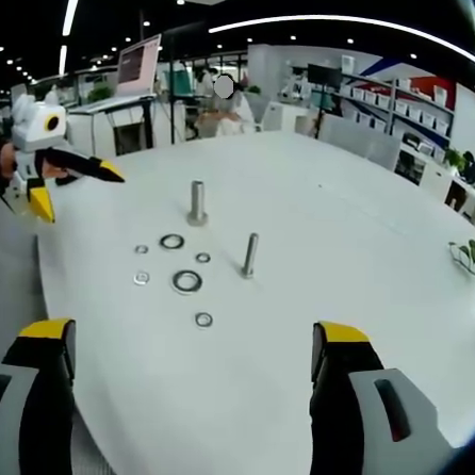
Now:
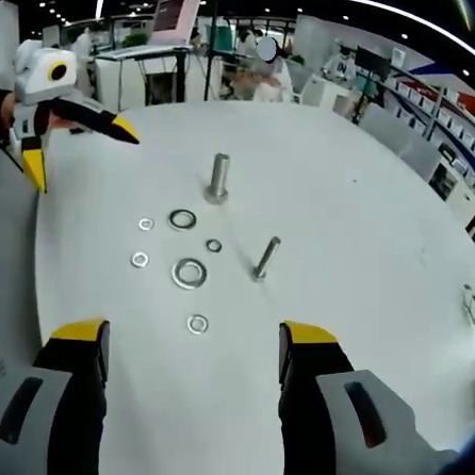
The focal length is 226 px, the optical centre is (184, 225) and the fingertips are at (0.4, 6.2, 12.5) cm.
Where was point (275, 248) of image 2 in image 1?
[255, 243]
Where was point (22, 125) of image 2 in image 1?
[26, 168]
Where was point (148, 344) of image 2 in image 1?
[162, 344]
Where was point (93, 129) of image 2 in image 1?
[83, 173]
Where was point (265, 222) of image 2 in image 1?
[245, 229]
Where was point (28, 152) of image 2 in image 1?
[35, 190]
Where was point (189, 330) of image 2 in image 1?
[196, 326]
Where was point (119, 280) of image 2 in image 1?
[127, 296]
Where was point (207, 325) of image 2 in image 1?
[211, 320]
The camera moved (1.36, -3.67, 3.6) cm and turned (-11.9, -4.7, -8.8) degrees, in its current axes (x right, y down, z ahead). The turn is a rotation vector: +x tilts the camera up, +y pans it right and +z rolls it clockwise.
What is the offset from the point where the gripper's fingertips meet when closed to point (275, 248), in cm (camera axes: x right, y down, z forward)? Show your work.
Match in image 1: (255, 243)
Lens distortion: small
Corrected for the turn = (255, 243) rotated by (11.9, 4.7, 8.8) degrees = (276, 208)
Disparity in y = 208 - 248 = -40 px
Pixels from centre = 208 - 225 = -17 px
Depth = (focal length * move down - pixels from centre * move ahead) / disparity = (226 * (-3.67) - (-17) * 3.6) / (-40) = (-829.42 - (-61.2)) / (-40) = -768.22 / (-40) = 19.2 cm
Right of the camera ≈ 8.2 cm
Down from the camera ≈ 2.1 cm
Offset = (right, down, depth) - fingertips = (8.2, 2.1, 19.2) - (0.4, 6.2, 12.5) = (7.8, -4.1, 6.7) cm
Between the fingers? no
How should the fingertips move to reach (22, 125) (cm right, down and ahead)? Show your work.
Match in image 1: (26, 168)
Lens distortion: too large to triangulate
Depth ≈ 18.7 cm
Right of the camera ≈ -18.2 cm
Down from the camera ≈ -11.3 cm
Offset = (right, down, depth) - fingertips = (-18.2, -11.3, 18.7) - (0.4, 6.2, 12.5) = (-18.6, -17.5, 6.2) cm
Between the fingers? no
